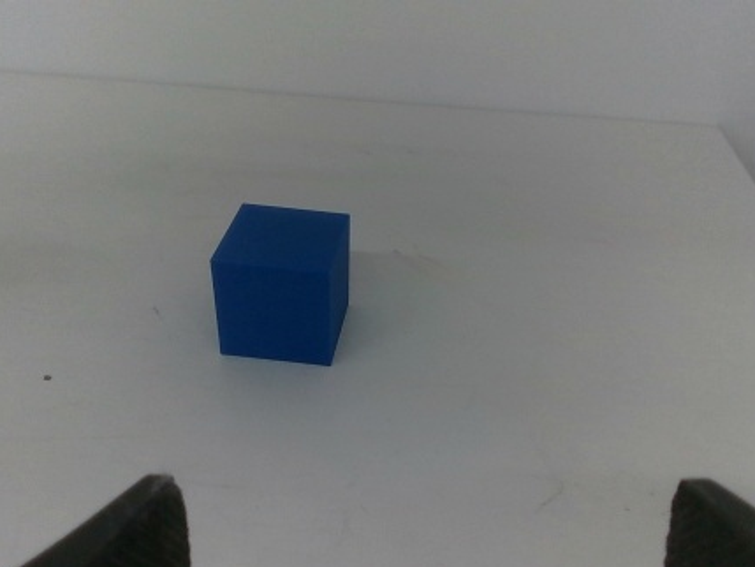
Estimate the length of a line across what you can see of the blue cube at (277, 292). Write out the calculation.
Actual size ≈ 7.2 cm
Edge pixels: (271, 360), (286, 207)
Size in pixels = sqrt((286 - 271)^2 + (360 - 207)^2) = 154 px
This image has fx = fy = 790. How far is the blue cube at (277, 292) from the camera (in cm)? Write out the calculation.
Distance = focal length * actual size / size in pixels = 790 * 7.2 / 154 = 36.9 cm
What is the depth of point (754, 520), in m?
0.10
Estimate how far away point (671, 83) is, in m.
0.62
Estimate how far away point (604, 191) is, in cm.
53.1
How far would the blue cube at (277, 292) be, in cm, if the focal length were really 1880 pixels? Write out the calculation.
Distance = focal length * actual size / size in pixels = 1880 * 7.2 / 154 = 87.9 cm
